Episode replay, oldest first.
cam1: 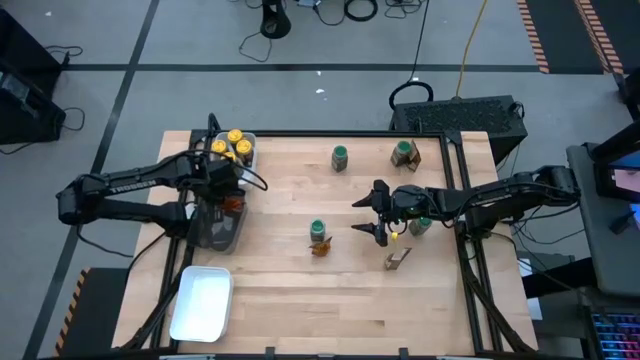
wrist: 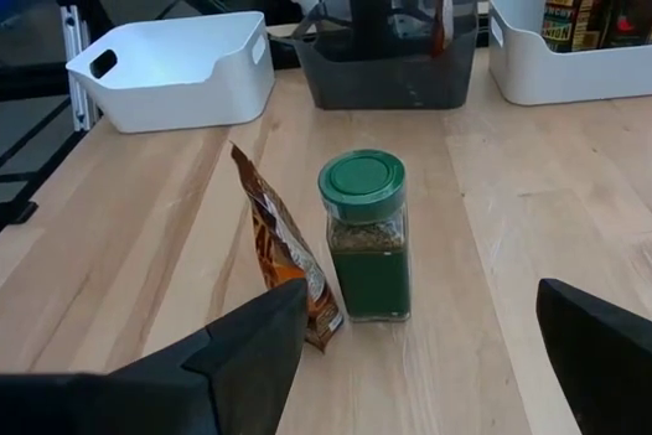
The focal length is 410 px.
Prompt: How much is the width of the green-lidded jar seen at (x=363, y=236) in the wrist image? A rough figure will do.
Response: 4 cm

